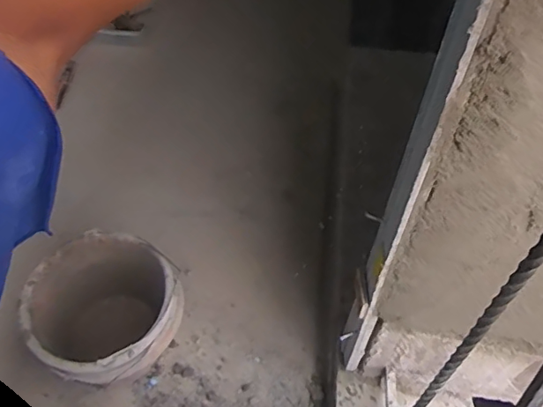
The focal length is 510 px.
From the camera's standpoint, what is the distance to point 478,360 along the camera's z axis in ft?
2.603

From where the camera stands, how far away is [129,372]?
0.799 metres

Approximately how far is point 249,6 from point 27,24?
5.441 feet

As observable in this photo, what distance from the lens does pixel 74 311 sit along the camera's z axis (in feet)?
3.121

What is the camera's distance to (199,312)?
1050 millimetres

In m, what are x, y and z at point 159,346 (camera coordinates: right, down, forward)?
(-0.182, 0.234, 0.826)

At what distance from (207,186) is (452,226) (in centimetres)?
76.8

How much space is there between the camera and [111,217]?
1178mm

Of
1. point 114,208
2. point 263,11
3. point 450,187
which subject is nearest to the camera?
point 450,187

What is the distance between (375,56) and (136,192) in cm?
73.9

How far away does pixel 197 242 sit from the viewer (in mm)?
1156

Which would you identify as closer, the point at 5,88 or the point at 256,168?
the point at 5,88

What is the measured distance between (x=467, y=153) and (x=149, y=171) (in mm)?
908

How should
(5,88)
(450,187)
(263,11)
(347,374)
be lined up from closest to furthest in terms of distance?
(5,88)
(450,187)
(347,374)
(263,11)

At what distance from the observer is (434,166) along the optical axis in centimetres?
51.2

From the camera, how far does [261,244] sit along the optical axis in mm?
1177

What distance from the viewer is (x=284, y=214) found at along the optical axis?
1241 millimetres

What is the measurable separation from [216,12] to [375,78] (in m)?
0.696

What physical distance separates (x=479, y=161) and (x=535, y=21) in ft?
0.482

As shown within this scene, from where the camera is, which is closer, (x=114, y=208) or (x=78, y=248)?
(x=78, y=248)

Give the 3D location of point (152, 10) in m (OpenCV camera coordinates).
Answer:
(-0.407, -0.660, 1.723)

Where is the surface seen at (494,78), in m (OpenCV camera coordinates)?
(0.189, -0.106, 0.428)
